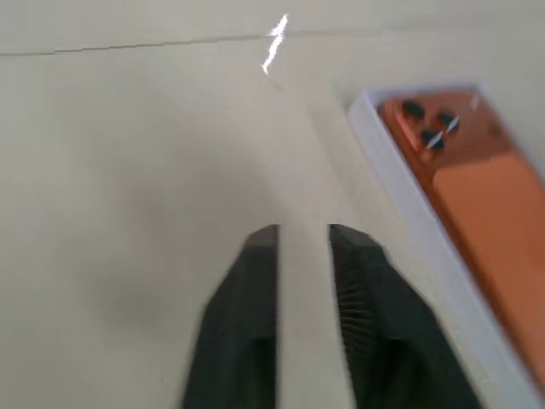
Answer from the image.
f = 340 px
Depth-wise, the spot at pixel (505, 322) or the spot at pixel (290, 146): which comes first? The spot at pixel (505, 322), it seems.
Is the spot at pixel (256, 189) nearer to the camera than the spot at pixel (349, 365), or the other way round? The spot at pixel (349, 365), it seems.
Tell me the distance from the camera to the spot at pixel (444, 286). I'd estimate 162 mm.
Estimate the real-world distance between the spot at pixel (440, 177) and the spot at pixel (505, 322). My estimate is 69 mm.
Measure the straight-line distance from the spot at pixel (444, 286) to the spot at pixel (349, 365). Approximately 108 mm.
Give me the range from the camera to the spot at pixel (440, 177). 162 mm from the camera.
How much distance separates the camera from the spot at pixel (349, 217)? It's about 173 mm away.
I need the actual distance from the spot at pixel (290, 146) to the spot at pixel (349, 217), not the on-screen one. Around 50 mm.
